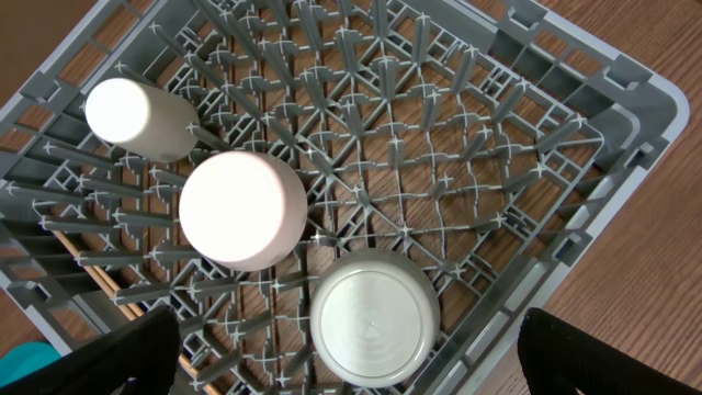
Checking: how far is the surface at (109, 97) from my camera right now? 0.304 meters.
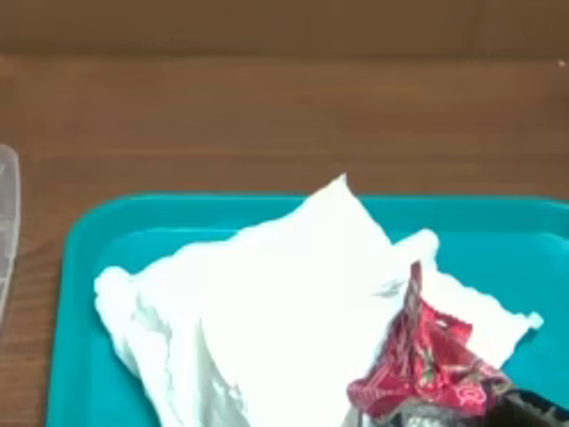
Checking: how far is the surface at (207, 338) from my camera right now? 0.302 meters.
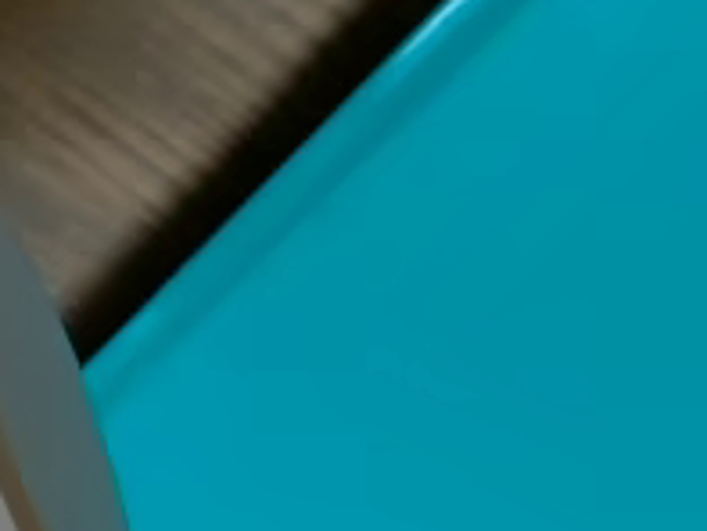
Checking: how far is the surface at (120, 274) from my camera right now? 0.212 meters.
